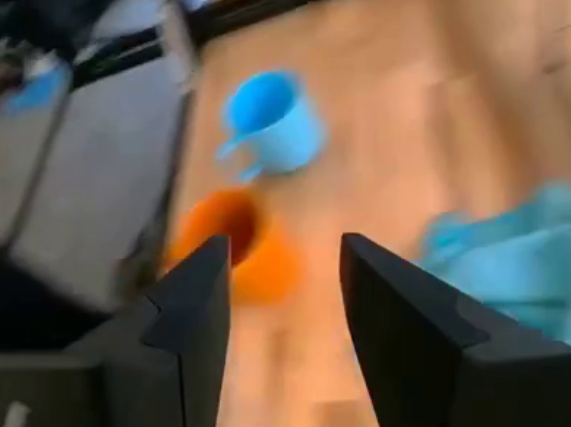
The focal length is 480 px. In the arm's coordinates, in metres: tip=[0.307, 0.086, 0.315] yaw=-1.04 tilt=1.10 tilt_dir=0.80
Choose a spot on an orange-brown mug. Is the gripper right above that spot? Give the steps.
Orange-brown mug: pixel (232, 215)
Where the gripper would land: below the picture
Error right in the picture ~ -0.160 m
Error up in the picture ~ 0.208 m
Picture right, in the arm's axes = (cos(yaw), sin(yaw)) = (cos(-1.04), sin(-1.04)) = (0.506, -0.862)
Picture up, in the arm's axes = (-sin(yaw), cos(yaw)) = (0.862, 0.506)
Move = error right * picture right + error up * picture up = -0.160 * (0.506, -0.862) + 0.208 * (0.862, 0.506) = (0.098, 0.243) m
Goal = tip + move = (0.307, 0.086) + (0.098, 0.243) = (0.405, 0.329) m
Distance to move = sqrt(0.098**2 + 0.243**2) = 0.262 m
Lined up (within 0.02 m)? 0.262 >= 0.02, so no
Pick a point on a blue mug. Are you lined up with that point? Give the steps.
Blue mug: pixel (293, 126)
Where the gripper would land: below the picture
Error right in the picture ~ -0.086 m
Error up in the picture ~ 0.292 m
Picture right, in the arm's axes = (cos(yaw), sin(yaw)) = (cos(-1.04), sin(-1.04)) = (0.506, -0.862)
Picture up, in the arm's axes = (-sin(yaw), cos(yaw)) = (0.862, 0.506)
Move = error right * picture right + error up * picture up = -0.086 * (0.506, -0.862) + 0.292 * (0.862, 0.506) = (0.208, 0.222) m
Goal = tip + move = (0.307, 0.086) + (0.208, 0.222) = (0.515, 0.308) m
Distance to move = sqrt(0.208**2 + 0.222**2) = 0.304 m
Lined up (within 0.02 m)? 0.304 >= 0.02, so no
